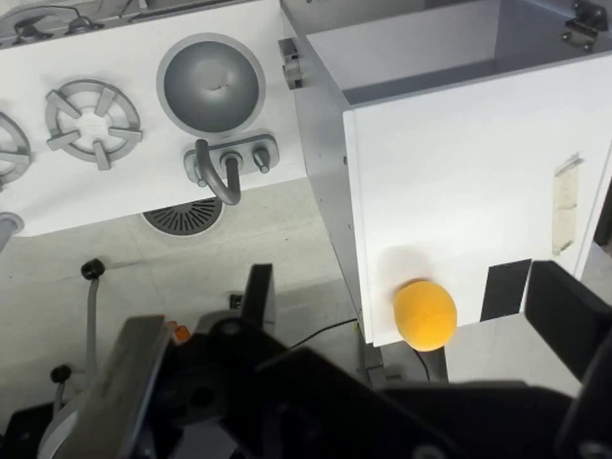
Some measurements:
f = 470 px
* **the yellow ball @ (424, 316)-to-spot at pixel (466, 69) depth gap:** 0.14 meters
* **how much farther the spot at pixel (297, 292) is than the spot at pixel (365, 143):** 1.27 meters
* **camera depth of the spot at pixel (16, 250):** 1.37 meters
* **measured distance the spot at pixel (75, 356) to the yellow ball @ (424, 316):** 1.55 meters
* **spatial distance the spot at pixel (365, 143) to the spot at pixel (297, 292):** 1.31 meters
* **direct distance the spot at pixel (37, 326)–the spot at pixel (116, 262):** 0.37 meters
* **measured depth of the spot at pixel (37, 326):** 1.55 meters
